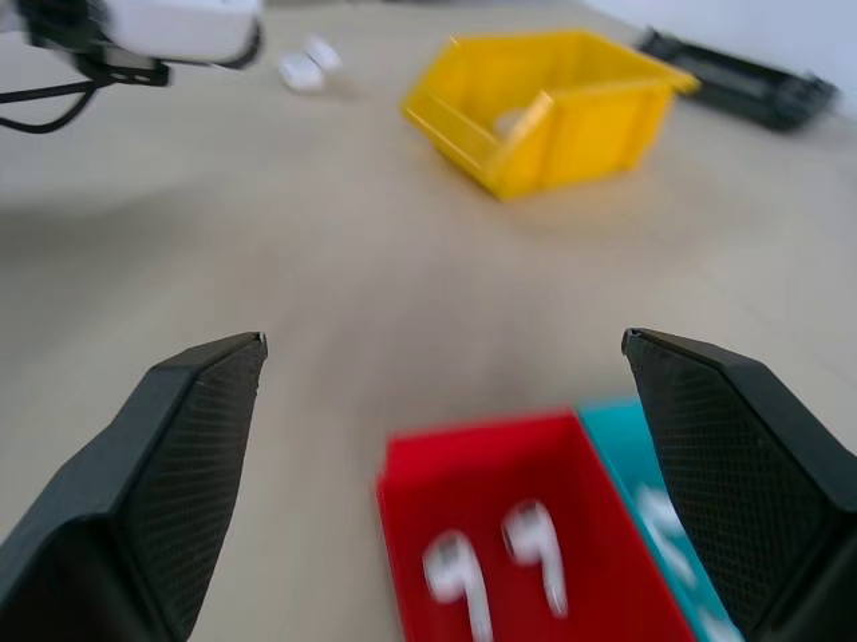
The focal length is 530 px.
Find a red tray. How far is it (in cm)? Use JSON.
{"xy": [462, 478], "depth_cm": 21.0}
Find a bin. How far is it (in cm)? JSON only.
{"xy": [533, 113], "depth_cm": 33.4}
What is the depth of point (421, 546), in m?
0.194
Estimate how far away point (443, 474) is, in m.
0.208
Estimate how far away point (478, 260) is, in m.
0.331
